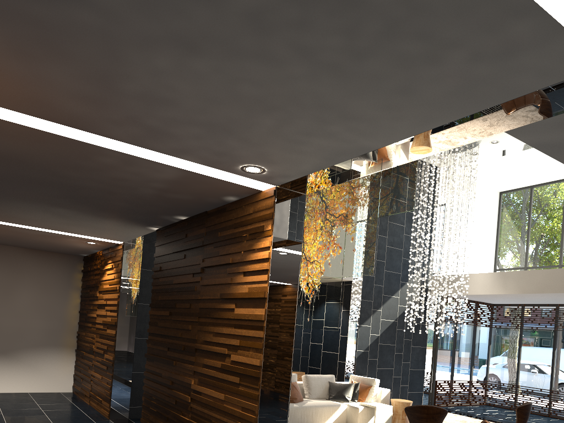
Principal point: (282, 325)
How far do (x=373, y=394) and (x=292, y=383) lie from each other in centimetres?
165

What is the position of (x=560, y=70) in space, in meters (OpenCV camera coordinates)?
(1.17, -1.07, 1.99)

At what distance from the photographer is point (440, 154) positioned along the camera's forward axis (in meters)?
10.3

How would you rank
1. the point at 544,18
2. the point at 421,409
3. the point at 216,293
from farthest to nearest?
the point at 421,409
the point at 216,293
the point at 544,18

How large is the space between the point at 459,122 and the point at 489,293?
29.7 feet

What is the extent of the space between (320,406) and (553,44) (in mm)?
6567

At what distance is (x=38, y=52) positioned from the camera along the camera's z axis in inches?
85.7

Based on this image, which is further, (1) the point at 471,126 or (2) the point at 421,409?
(2) the point at 421,409

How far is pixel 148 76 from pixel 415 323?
9.98 m

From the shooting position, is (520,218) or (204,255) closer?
(204,255)

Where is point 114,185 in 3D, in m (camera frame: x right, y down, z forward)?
(-1.51, -1.26, 4.30)

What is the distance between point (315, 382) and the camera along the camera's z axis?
8590 mm

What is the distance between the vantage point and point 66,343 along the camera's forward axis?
966cm

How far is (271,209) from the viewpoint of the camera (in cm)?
394

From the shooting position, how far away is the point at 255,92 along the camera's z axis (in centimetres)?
239

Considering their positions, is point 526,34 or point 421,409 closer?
point 526,34

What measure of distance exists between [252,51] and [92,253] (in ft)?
26.2

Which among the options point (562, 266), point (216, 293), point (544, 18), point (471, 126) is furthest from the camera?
point (562, 266)

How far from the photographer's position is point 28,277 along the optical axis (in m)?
9.24

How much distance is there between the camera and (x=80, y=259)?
9.75 m

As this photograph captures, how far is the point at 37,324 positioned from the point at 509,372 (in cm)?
1144

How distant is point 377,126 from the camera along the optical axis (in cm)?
266

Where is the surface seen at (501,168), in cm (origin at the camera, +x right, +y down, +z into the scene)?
(532, -380, 1151)
